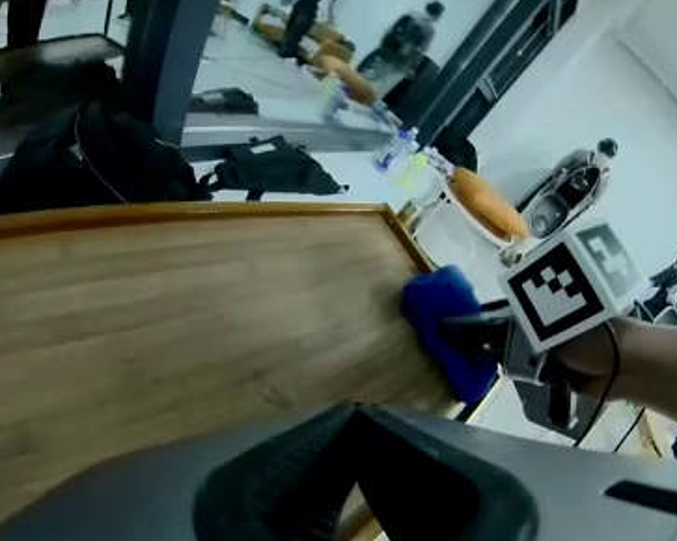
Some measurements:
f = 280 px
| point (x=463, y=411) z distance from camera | 0.27 metres |
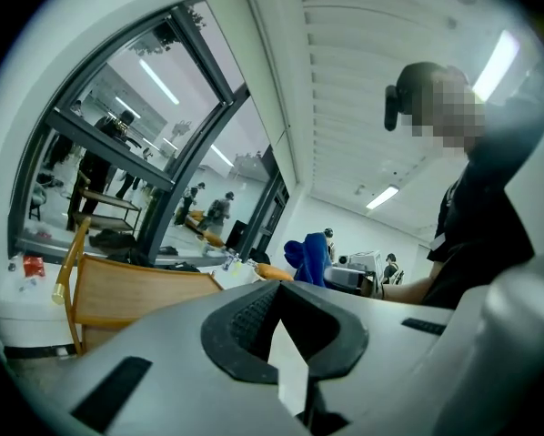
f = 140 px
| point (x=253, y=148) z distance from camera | 1.72 metres |
